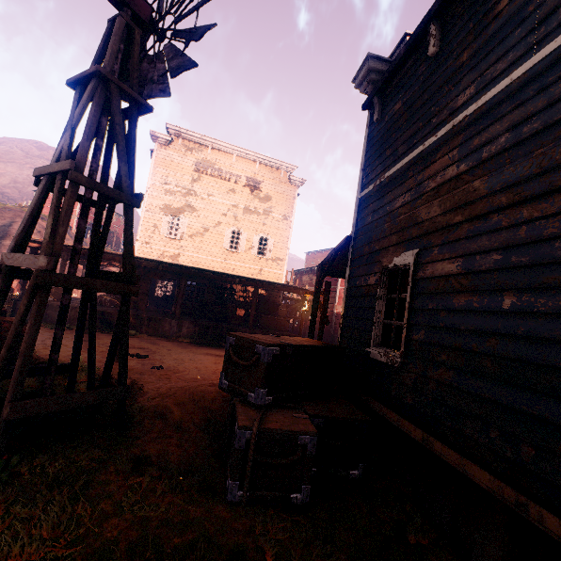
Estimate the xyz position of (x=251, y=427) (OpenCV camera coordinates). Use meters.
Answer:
(-0.34, 1.72, 3.47)

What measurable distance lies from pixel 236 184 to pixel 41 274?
725 inches

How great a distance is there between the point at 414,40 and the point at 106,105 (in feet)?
17.3

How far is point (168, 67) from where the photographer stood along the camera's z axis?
5.29m

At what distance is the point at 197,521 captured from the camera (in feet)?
9.81

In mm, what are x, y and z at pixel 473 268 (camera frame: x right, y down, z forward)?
(2128, -123, 3350)

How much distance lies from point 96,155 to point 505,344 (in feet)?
20.0

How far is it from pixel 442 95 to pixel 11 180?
3596 inches

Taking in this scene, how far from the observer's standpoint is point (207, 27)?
5.08m

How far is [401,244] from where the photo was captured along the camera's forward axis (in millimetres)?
4889

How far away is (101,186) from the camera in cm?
449

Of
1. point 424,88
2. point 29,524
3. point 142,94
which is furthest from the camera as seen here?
point 142,94

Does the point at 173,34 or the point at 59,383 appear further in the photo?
the point at 59,383

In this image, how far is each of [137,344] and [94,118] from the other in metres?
9.50

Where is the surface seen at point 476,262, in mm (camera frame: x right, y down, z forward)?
(2150, -195, 3338)

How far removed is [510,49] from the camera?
3416 mm

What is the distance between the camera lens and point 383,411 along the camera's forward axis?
4.37m

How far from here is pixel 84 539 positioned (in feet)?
8.58

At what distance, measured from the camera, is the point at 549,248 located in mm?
2612

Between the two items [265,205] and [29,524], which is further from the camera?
[265,205]

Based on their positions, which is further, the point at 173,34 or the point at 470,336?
the point at 173,34

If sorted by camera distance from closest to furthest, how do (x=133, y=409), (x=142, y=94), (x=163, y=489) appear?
1. (x=163, y=489)
2. (x=133, y=409)
3. (x=142, y=94)

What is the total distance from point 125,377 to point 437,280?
4879 millimetres
